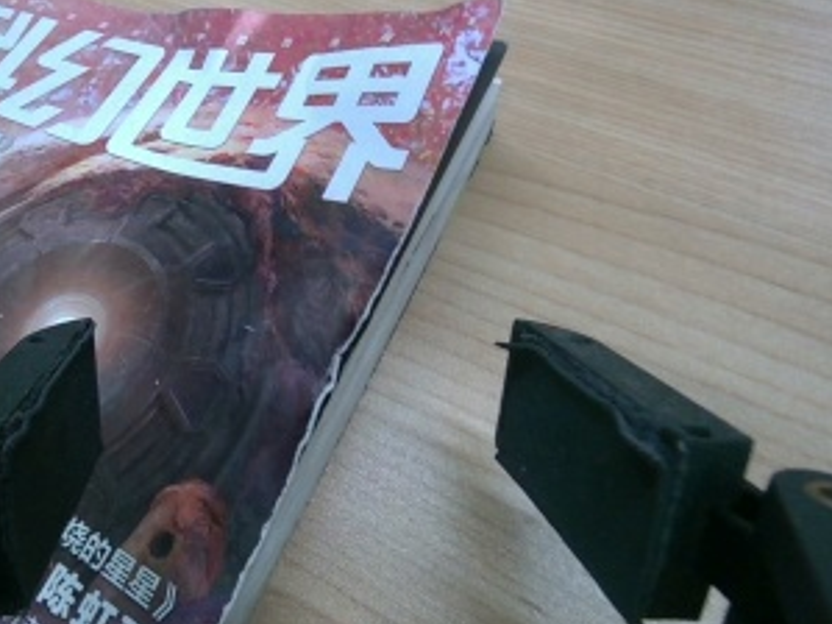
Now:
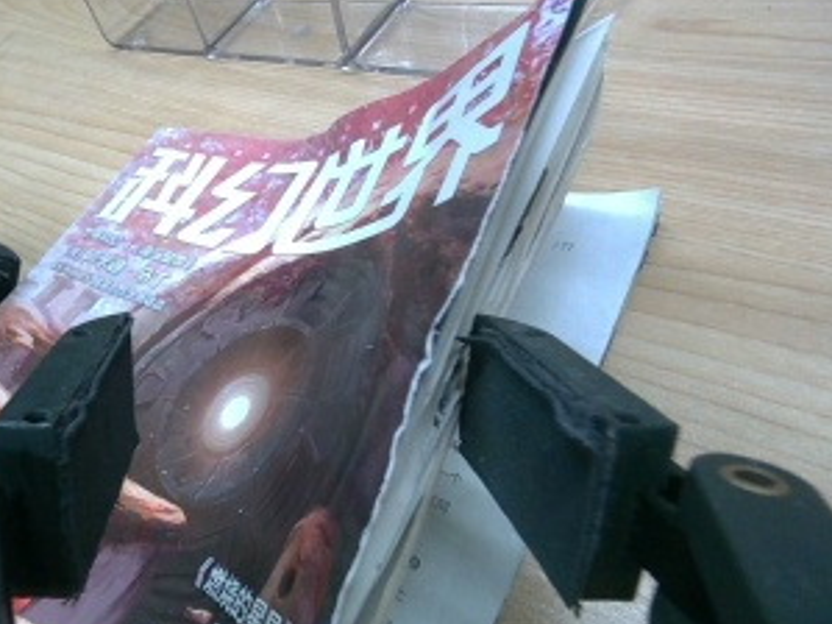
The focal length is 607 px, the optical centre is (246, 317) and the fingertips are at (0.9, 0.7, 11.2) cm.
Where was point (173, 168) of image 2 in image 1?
out of view
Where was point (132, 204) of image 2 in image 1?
out of view
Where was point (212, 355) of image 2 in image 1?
[32, 259]
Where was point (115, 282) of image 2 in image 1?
out of view
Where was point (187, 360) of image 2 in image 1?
[1, 260]
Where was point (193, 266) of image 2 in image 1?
[10, 146]
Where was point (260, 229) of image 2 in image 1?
[92, 116]
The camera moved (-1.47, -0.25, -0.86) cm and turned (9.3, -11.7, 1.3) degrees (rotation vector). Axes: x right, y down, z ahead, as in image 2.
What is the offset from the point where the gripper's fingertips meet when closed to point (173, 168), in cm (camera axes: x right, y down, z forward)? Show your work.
Same point in image 1: out of view, so can't triangulate
Estimated depth ≈ 23.7 cm
Right of the camera = (x − centre x) × depth ÷ focal length = (173 − 246) × 23.7 ÷ 607 = -2.9 cm
Down from the camera = (y − centre y) × depth ÷ focal length = (168 − 317) × 23.7 ÷ 607 = -5.8 cm
Offset = (right, down, depth) − fingertips = (-2.9, -5.8, 23.7) − (0.9, 0.7, 11.2) = (-3.8, -6.5, 12.5) cm
Between the fingers? no
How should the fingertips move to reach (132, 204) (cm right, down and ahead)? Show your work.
Same point in image 1: out of view, so can't triangulate
Estimated depth ≈ 23.2 cm
Right of the camera = (x − centre x) × depth ÷ focal length = (132 − 246) × 23.2 ÷ 607 = -4.4 cm
Down from the camera = (y − centre y) × depth ÷ focal length = (204 − 317) × 23.2 ÷ 607 = -4.3 cm
Offset = (right, down, depth) − fingertips = (-4.4, -4.3, 23.2) − (0.9, 0.7, 11.2) = (-5.3, -5.0, 12.0) cm
Between the fingers? no
